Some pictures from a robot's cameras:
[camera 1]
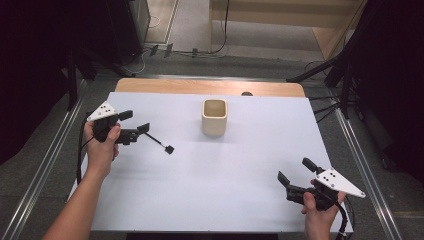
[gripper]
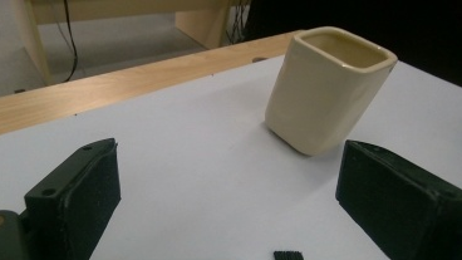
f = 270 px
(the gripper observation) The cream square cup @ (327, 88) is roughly 9.7 centimeters across.
